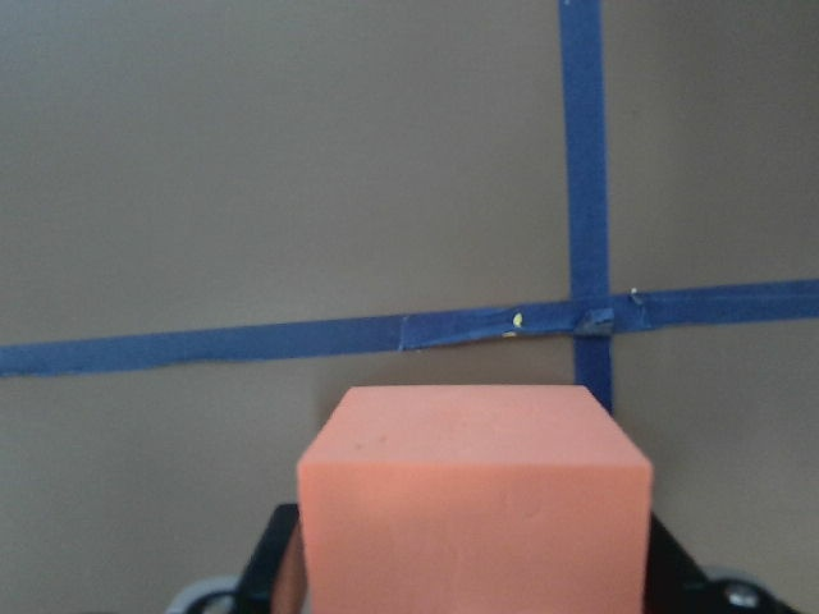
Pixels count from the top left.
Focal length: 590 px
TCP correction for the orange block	4 mm left and 31 mm up
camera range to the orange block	103 mm
